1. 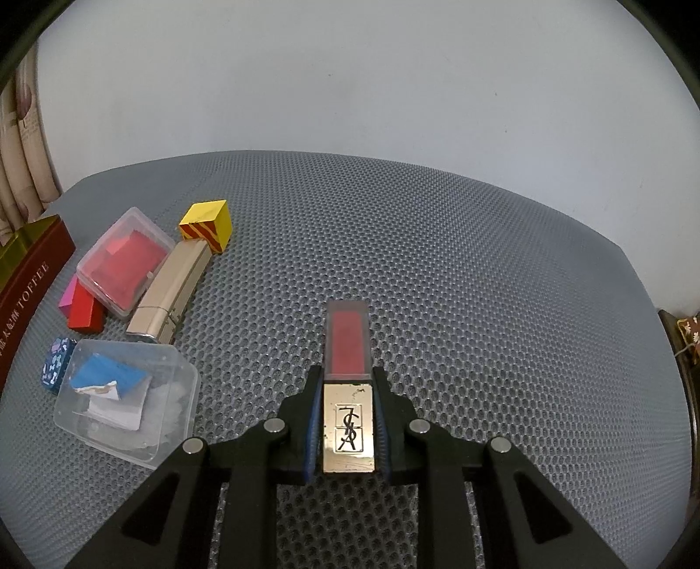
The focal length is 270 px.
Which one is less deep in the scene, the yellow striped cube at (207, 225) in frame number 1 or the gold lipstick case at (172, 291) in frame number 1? The closer one is the gold lipstick case.
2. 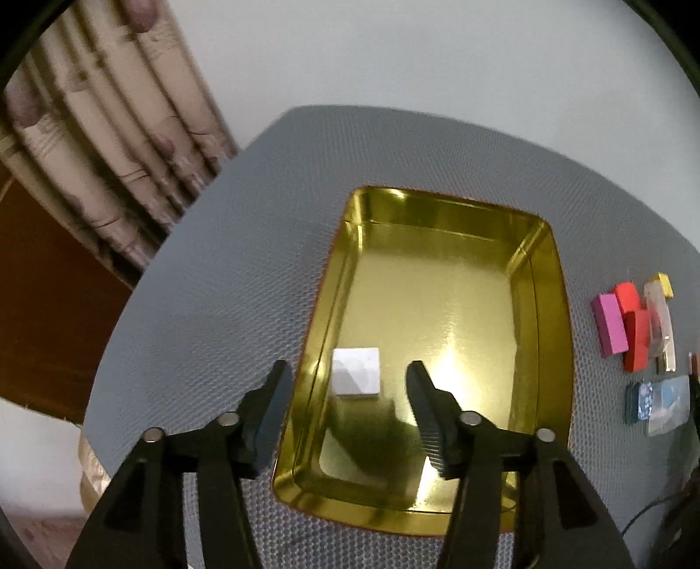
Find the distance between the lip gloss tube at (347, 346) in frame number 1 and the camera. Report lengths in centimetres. About 12.2 cm from the camera.
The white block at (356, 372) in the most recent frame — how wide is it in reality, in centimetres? That'd be about 2.8 cm.
